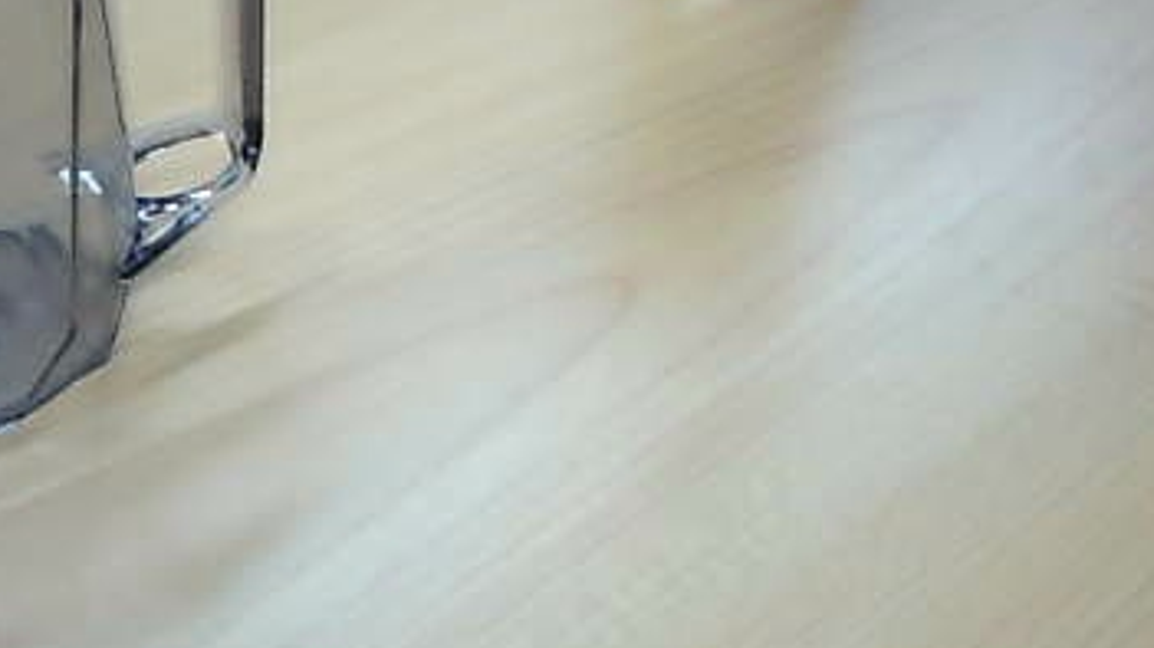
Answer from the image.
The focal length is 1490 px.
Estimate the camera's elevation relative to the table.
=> About 0.195 m
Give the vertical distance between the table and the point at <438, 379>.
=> About 0.000 m
